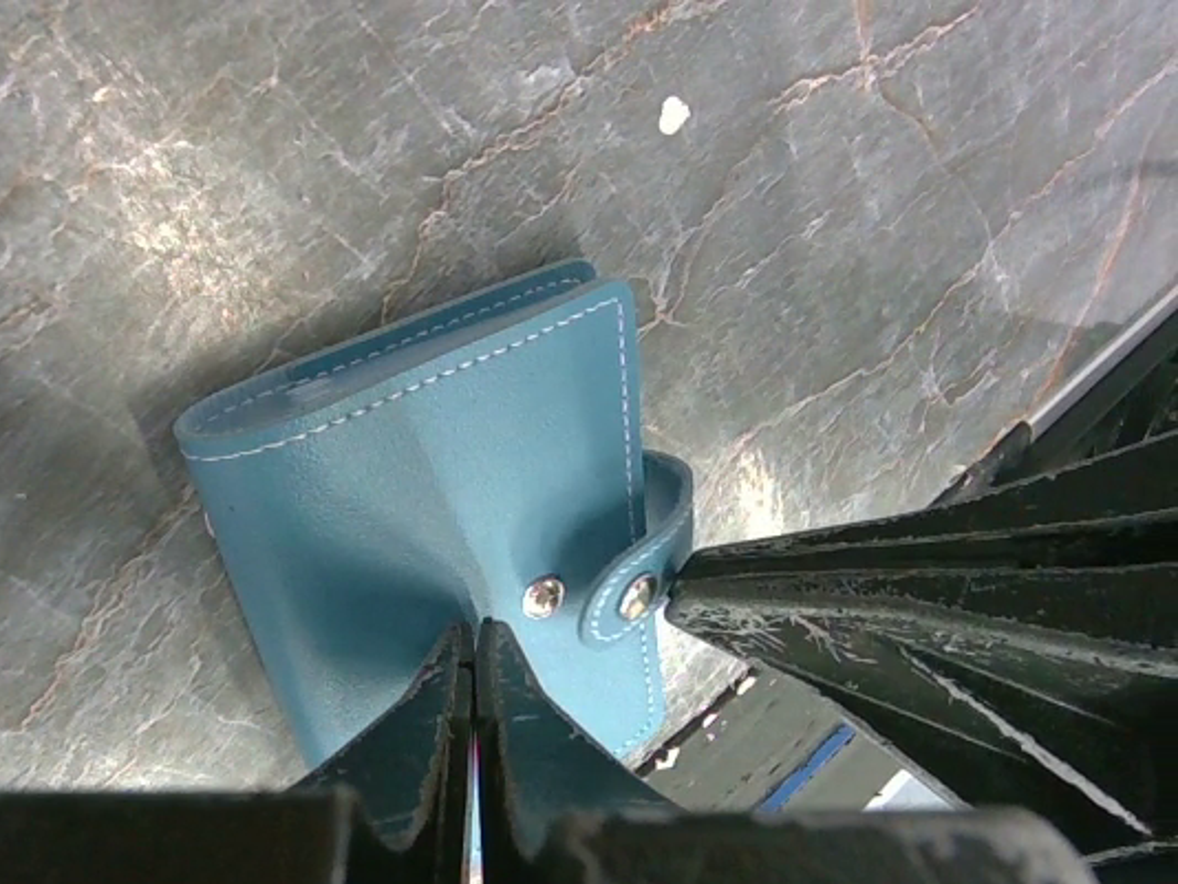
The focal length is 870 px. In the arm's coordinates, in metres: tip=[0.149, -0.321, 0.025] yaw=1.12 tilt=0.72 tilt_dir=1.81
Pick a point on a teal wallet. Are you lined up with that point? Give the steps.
Teal wallet: pixel (444, 468)
Going straight down, the gripper lands at: (417, 601)
Error right in the picture: about -0.005 m, after correcting for the viewing angle (in raw pixels, the point is right of the landing spot)
Error up in the picture: about 0.034 m
Picture right, in the arm's axes = (cos(yaw), sin(yaw)) = (cos(1.12), sin(1.12)) = (0.436, 0.900)
Picture up, in the arm's axes = (-sin(yaw), cos(yaw)) = (-0.900, 0.436)
Move = error right * picture right + error up * picture up = -0.005 * (0.436, 0.900) + 0.034 * (-0.900, 0.436) = (-0.033, 0.010) m
Target = tip + move = (0.149, -0.321) + (-0.033, 0.010) = (0.116, -0.311) m
Distance to move = sqrt((-0.033)^2 + 0.010^2) = 0.034 m
Lined up (within 0.02 m)? 0.034 >= 0.02, so no
